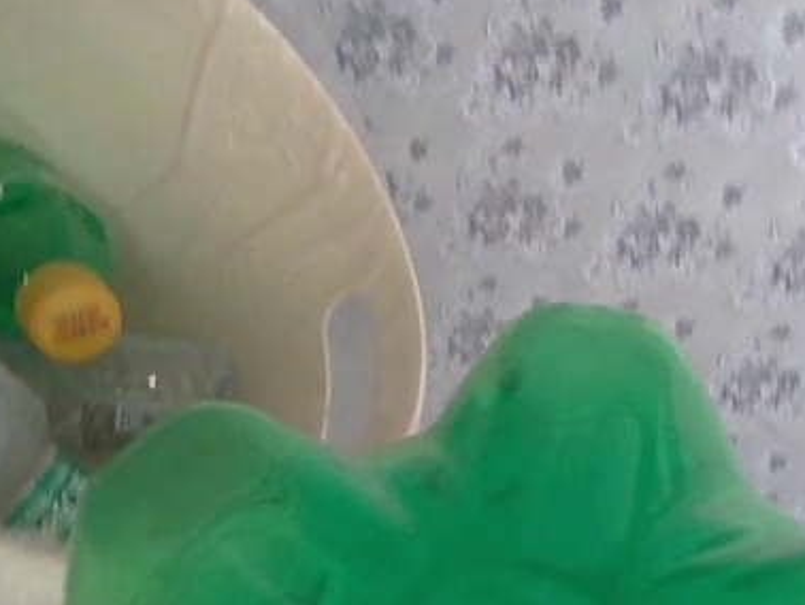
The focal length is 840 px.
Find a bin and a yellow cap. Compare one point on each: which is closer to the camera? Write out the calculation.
Bin: pixel (26, 9), depth ≈ 33.2 cm
Yellow cap: pixel (69, 312), depth ≈ 28.9 cm
Comparison: 28.9 < 33.2
Answer: yellow cap
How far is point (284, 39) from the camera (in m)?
0.354
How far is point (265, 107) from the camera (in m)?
0.370
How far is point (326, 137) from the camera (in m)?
0.370
